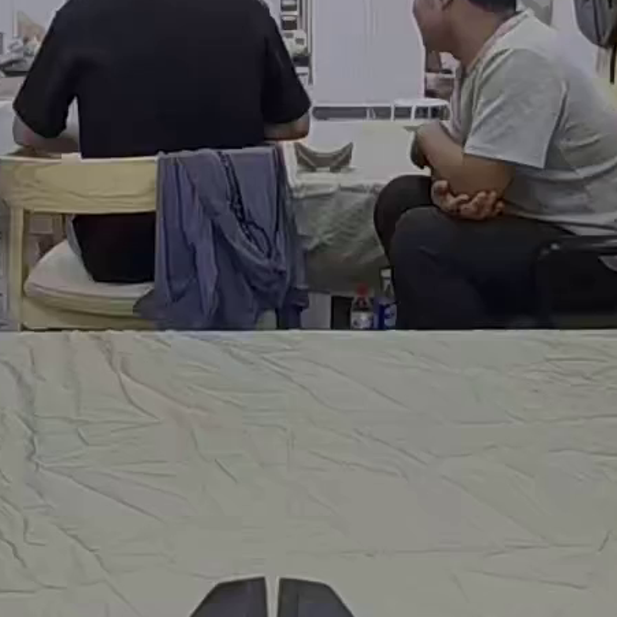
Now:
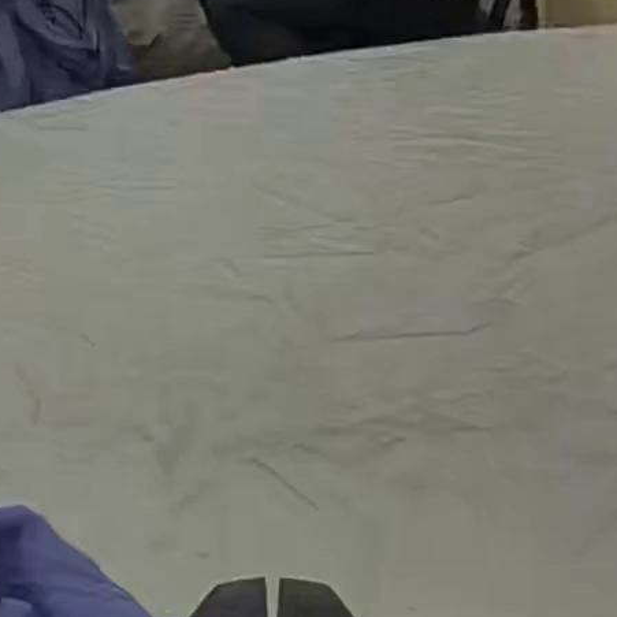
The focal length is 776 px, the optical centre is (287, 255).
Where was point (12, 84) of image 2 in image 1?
[204, 293]
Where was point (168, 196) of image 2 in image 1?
[382, 482]
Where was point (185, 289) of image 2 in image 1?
[410, 596]
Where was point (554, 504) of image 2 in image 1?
out of view
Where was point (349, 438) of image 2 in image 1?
out of view
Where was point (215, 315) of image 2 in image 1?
out of view
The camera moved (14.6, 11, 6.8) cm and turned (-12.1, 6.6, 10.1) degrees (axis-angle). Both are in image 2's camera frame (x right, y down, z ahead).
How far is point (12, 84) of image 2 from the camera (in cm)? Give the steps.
Match in image 1: (204, 293)
Lens distortion: too large to triangulate
Depth by eye ≈ 119.9 cm
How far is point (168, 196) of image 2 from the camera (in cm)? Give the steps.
Match in image 1: (382, 482)
Lens distortion: too large to triangulate
Depth by eye ≈ 74.6 cm
